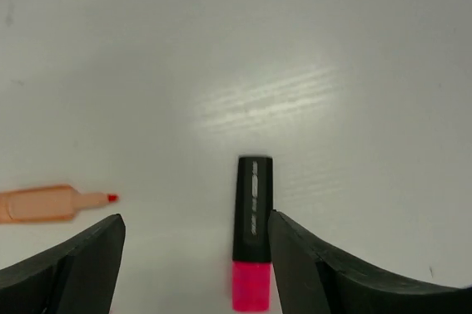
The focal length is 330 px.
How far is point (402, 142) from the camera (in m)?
0.227
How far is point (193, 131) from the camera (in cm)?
24.2
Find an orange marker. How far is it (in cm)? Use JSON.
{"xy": [54, 203], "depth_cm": 24.1}
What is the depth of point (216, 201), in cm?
23.9
